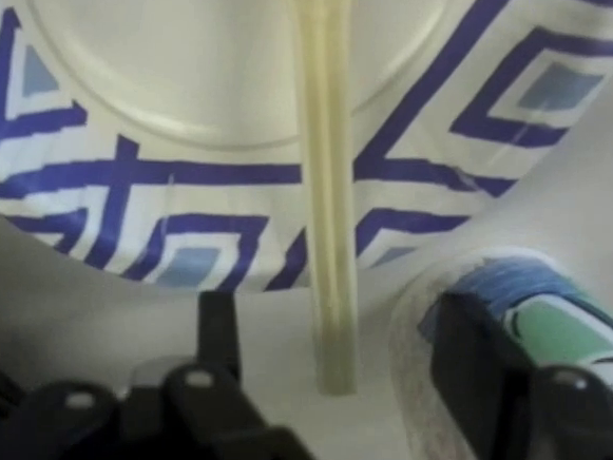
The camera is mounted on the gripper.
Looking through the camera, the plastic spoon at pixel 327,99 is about 17.1 cm away.
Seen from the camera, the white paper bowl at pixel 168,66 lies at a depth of 18.1 cm.
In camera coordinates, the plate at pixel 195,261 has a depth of 17.5 cm.
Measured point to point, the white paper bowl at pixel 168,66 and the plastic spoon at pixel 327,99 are 4.0 cm apart.
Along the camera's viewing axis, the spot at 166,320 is 22.8 cm out.
